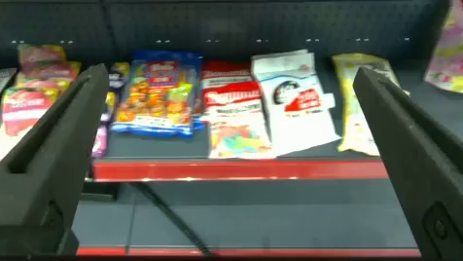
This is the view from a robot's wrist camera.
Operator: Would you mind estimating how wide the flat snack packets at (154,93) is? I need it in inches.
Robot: 6.8 in.
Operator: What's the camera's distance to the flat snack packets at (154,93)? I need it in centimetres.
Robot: 68.4 cm.
